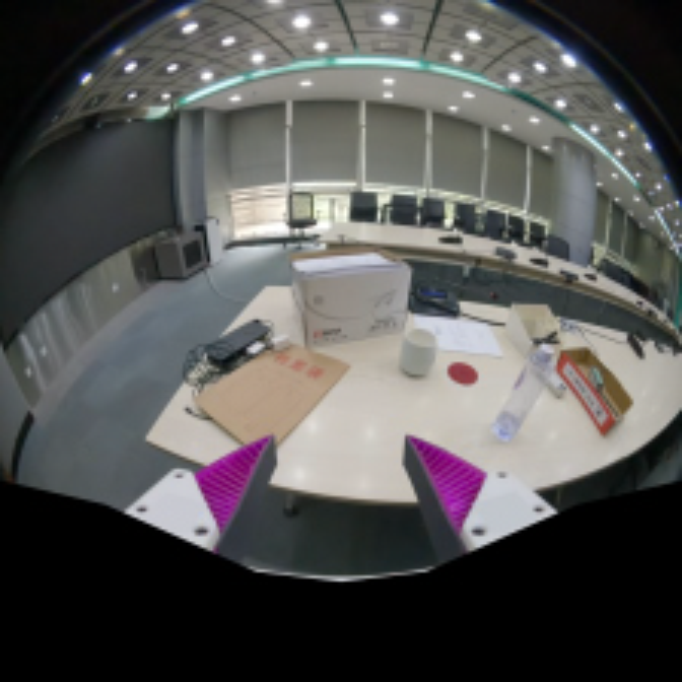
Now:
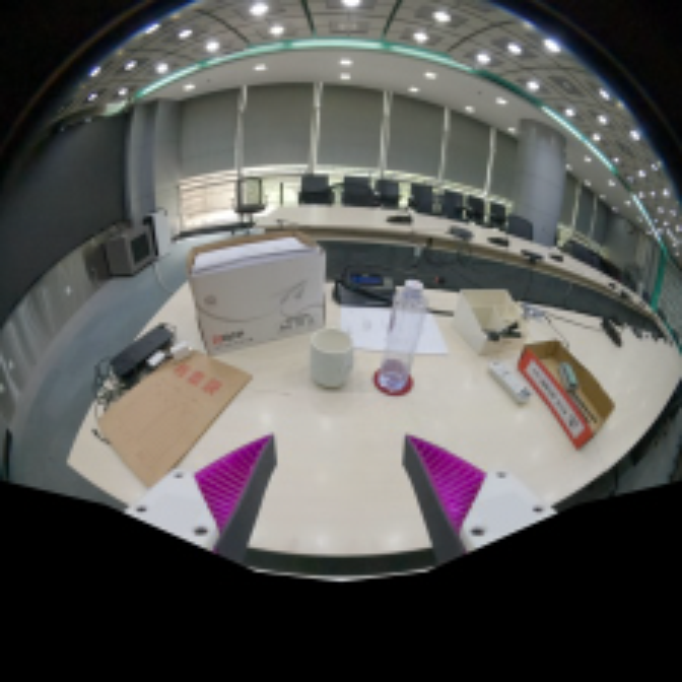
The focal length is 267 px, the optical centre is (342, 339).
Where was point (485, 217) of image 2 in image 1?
[525, 236]
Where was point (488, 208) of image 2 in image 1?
[528, 227]
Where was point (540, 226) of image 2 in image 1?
[576, 245]
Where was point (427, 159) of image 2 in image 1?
[469, 178]
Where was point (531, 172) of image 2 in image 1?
[566, 190]
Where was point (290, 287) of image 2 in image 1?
[382, 295]
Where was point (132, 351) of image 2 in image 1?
[229, 340]
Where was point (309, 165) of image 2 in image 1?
[357, 183]
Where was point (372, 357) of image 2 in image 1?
[444, 356]
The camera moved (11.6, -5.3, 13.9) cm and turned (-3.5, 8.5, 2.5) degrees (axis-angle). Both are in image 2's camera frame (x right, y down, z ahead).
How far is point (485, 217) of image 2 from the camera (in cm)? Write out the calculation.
Same point in image 1: (525, 236)
Lens distortion: too large to triangulate
Depth: about 517.9 cm
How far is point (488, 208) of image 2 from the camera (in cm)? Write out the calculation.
Same point in image 1: (528, 227)
Lens distortion: too large to triangulate
Depth: about 508.1 cm
